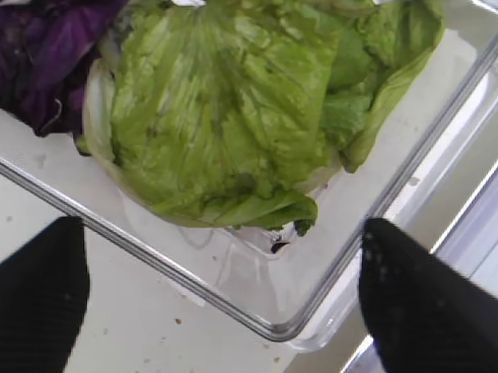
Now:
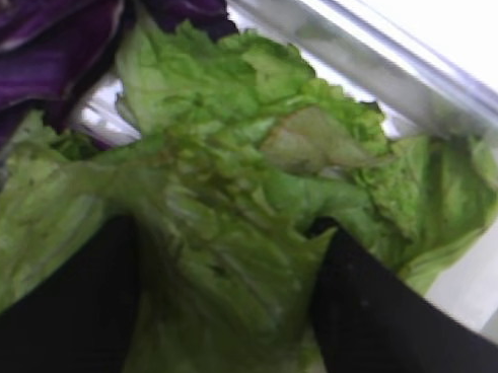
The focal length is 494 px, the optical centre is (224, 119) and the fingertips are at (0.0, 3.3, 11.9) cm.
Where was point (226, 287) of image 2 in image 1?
[274, 80]
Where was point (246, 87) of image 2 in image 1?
out of view
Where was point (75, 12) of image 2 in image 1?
out of view
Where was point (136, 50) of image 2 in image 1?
out of view
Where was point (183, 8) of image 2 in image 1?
out of view
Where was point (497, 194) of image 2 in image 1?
[440, 21]
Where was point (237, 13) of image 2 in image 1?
out of view
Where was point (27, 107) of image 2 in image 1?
out of view
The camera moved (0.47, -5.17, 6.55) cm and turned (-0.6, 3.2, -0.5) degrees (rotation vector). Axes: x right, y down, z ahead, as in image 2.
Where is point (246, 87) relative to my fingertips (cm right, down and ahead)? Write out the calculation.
Same point in image 1: out of view, so can't triangulate
Depth by eye ≈ 12.1 cm
Right of the camera = (x − centre x) × depth ÷ focal length = (246 − 224) × 12.1 ÷ 494 = 0.5 cm
Down from the camera = (y − centre y) × depth ÷ focal length = (87 − 119) × 12.1 ÷ 494 = -0.8 cm
Offset = (right, down, depth) − fingertips = (0.5, -0.8, 12.1) − (0.0, 3.3, 11.9) = (0.5, -4.1, 0.2) cm
Between the fingers? no
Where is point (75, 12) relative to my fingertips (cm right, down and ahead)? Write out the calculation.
Same point in image 1: out of view, so can't triangulate
Depth by eye ≈ 10.2 cm
Right of the camera = (x − centre x) × depth ÷ focal length = (75 − 224) × 10.2 ÷ 494 = -3.1 cm
Down from the camera = (y − centre y) × depth ÷ focal length = (12 − 119) × 10.2 ÷ 494 = -2.2 cm
Offset = (right, down, depth) − fingertips = (-3.1, -2.2, 10.2) − (0.0, 3.3, 11.9) = (-3.1, -5.5, -1.7) cm
Between the fingers? no
